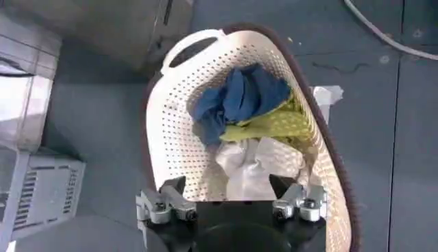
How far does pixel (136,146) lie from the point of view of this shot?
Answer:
Pixel (136,146) sits about 522 mm away.
